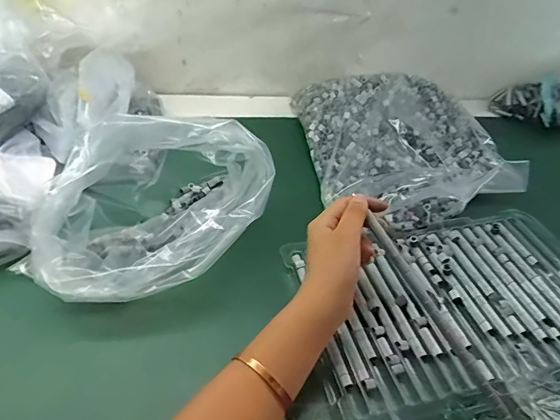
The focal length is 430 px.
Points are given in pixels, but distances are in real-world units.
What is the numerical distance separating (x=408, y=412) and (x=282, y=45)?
53.9cm

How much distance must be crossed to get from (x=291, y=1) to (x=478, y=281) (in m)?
0.45

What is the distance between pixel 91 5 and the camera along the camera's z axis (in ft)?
2.01

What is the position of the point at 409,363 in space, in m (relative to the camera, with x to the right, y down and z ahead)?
(0.110, 0.130, 0.368)

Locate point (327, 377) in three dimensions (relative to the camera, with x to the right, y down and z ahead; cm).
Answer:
(3.9, 13.7, 35.4)

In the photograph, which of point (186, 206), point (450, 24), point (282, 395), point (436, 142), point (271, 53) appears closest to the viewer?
point (282, 395)

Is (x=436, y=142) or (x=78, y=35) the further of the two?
(x=436, y=142)

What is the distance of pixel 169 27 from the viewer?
64.5 cm

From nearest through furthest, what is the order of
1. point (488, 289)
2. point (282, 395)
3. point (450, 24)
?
point (282, 395) → point (488, 289) → point (450, 24)

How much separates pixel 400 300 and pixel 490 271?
0.12 m

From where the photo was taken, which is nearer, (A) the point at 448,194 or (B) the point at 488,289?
(B) the point at 488,289

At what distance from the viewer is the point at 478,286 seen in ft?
1.44

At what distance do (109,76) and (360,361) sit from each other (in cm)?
44.6

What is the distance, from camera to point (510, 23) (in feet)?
2.40

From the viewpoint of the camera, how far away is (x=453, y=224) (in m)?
0.50

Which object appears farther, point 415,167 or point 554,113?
point 554,113

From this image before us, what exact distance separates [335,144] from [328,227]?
0.24 metres

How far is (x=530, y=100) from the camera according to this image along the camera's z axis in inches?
29.08

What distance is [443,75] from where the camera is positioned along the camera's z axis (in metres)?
1.00

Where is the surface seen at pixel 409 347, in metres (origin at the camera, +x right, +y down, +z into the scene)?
(0.113, 0.120, 0.377)

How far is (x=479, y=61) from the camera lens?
36.73 inches

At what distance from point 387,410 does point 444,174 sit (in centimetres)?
29.8

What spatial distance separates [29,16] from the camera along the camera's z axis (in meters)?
0.56
